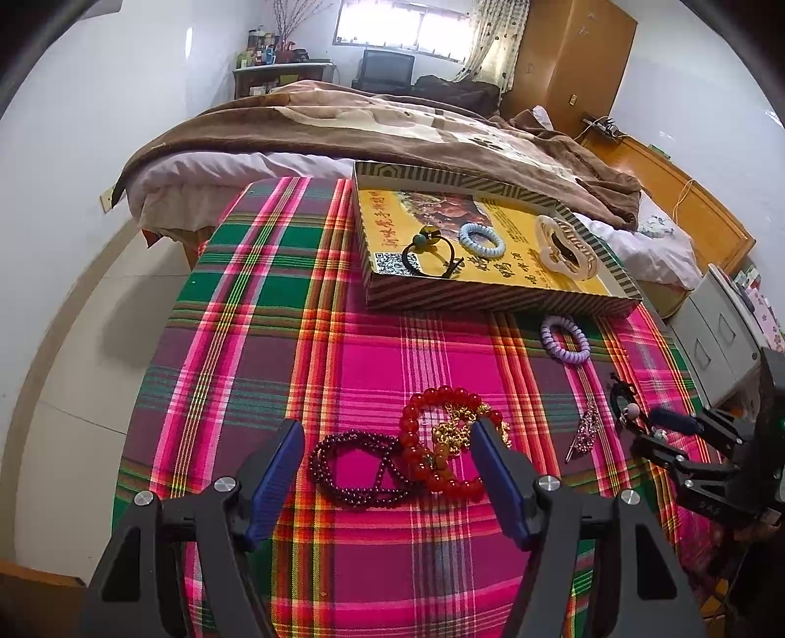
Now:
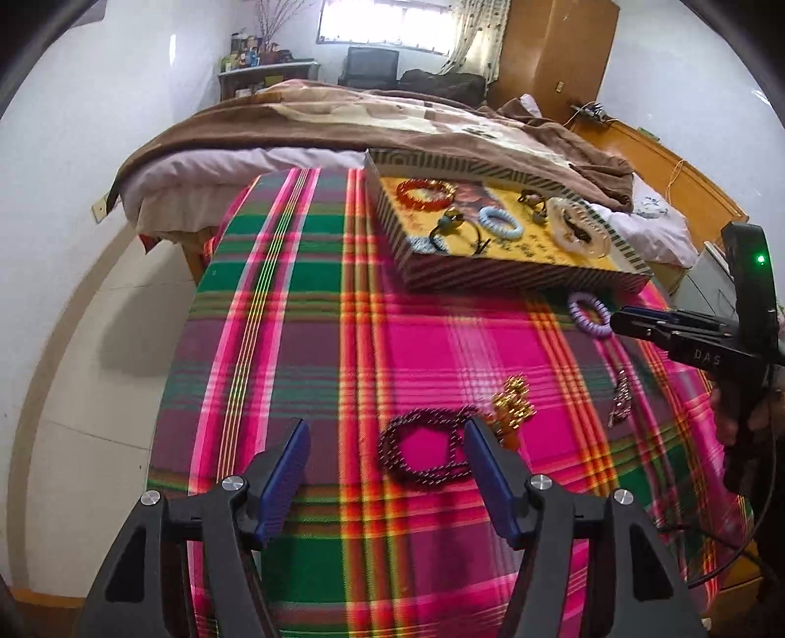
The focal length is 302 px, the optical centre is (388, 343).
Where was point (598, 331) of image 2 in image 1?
[571, 358]
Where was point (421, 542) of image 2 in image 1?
[345, 554]
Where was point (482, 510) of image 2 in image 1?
[407, 532]
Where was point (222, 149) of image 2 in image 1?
[223, 152]
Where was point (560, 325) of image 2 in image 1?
[527, 350]
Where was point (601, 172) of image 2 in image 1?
[608, 189]
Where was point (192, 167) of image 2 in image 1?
[194, 167]
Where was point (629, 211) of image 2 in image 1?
[633, 230]
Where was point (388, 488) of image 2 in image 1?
[318, 499]
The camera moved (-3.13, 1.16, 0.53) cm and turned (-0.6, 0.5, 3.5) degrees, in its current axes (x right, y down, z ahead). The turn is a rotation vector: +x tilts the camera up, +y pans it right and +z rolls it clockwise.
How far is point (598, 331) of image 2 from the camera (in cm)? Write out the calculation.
Match in image 1: (571, 358)
Lens distortion: too large to triangulate
Depth: about 21.6 cm
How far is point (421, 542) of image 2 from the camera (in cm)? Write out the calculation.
Match in image 1: (345, 554)
Lens distortion: too large to triangulate
Depth: about 11.5 cm
